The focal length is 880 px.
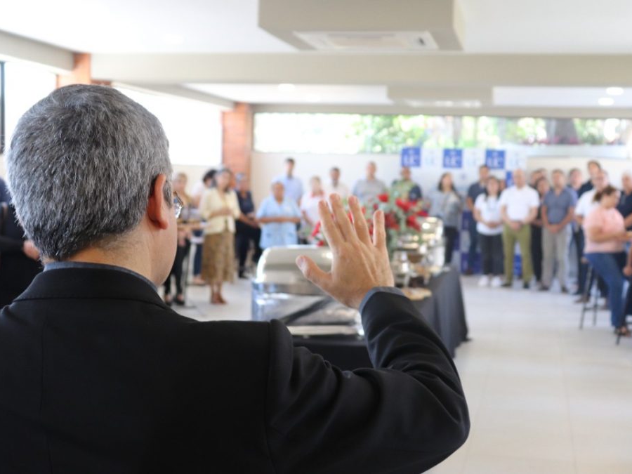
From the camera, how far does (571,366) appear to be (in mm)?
6735

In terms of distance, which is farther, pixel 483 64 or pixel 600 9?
pixel 483 64

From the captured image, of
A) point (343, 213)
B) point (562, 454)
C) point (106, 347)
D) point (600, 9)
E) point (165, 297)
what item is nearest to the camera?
point (106, 347)

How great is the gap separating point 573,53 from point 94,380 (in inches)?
371

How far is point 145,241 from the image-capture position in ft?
3.24

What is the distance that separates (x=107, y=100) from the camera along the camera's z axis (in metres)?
0.98

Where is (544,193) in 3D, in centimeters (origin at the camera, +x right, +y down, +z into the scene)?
(319, -61, 1222)

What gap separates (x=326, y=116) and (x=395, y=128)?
4.23ft

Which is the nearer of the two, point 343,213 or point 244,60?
point 343,213

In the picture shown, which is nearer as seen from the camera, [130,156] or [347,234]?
[130,156]

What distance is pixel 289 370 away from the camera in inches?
34.4

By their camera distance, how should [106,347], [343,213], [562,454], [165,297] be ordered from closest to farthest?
1. [106,347]
2. [343,213]
3. [562,454]
4. [165,297]

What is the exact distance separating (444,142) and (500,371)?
9323mm

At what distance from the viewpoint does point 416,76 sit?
994 cm

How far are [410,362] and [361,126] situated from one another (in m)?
14.9

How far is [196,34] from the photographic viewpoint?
878cm

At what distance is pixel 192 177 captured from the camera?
45.5ft

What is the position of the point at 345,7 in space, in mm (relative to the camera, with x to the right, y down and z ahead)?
(217, -1710, 6531)

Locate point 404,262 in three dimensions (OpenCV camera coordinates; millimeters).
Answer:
(564, 162, 5612)

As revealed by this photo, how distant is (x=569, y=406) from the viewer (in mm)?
5505

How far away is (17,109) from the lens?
951 cm

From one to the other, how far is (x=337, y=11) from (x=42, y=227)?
5.84 m

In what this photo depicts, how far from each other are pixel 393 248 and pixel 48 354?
15.7 ft
